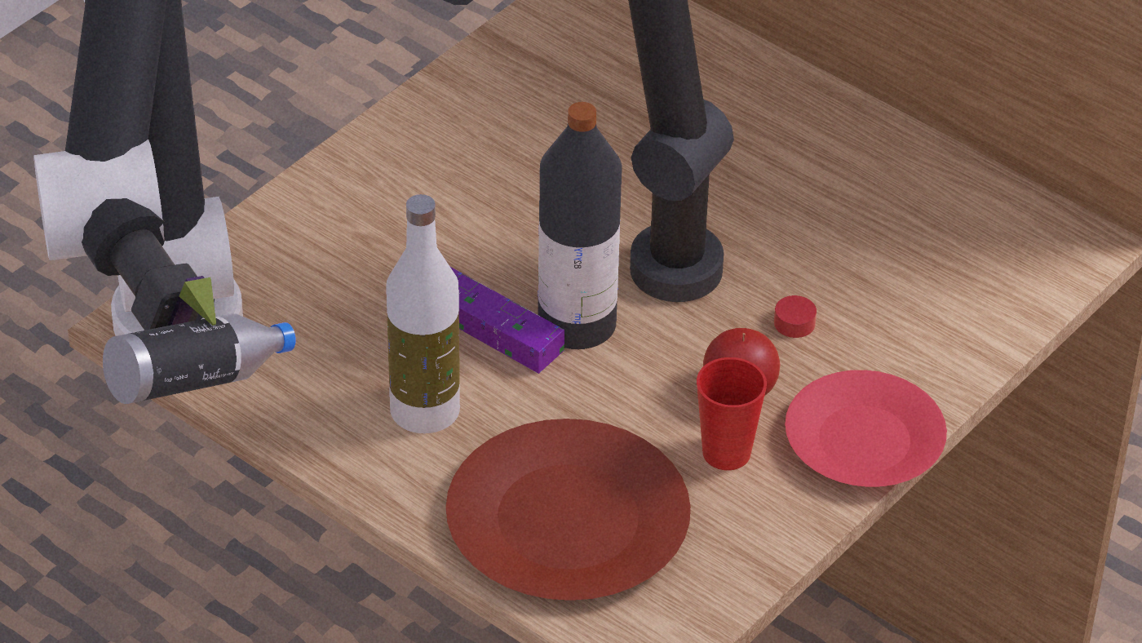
1. Distance of the surface at (266, 58) relative to the cup at (729, 410)?
About 2.11 metres
2. Distance of the surface at (691, 614) relative to the bottle at (422, 328)?
About 0.41 metres
3. Distance of the plate at (568, 509) relative to the surface at (537, 336)?
About 0.23 metres
4. Distance of the surface at (918, 498) relative to the surface at (202, 436)?
About 1.08 metres
5. Distance of the surface at (837, 381) relative to the surface at (965, 443)?
About 0.66 metres
6. From where the camera sits, does the cup at (729, 410) lie nearer than the surface at (918, 498)? Answer yes or no.
Yes
7. Is it the case that the surface at (837, 381) is closer to the camera than the surface at (202, 436)? Answer yes or no.
Yes
8. Work out how far the bottle at (422, 328) is from the camera's viewpoint.
About 3.49 metres
